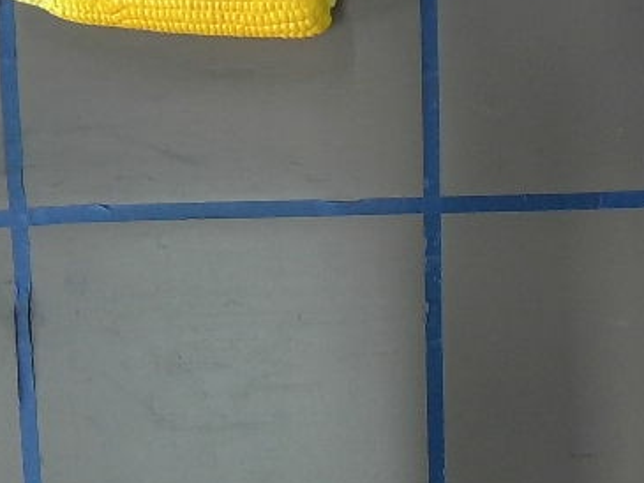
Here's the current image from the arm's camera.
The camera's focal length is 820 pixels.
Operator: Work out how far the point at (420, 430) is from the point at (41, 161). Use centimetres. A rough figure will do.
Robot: approximately 27 centimetres
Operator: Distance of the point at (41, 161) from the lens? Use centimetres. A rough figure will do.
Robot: approximately 48 centimetres
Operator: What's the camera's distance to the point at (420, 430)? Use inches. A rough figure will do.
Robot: approximately 19 inches
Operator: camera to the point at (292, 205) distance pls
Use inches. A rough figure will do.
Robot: approximately 19 inches
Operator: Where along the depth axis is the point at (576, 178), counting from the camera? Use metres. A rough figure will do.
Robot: approximately 0.46 metres
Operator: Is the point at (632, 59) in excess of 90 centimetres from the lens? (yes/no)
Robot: no
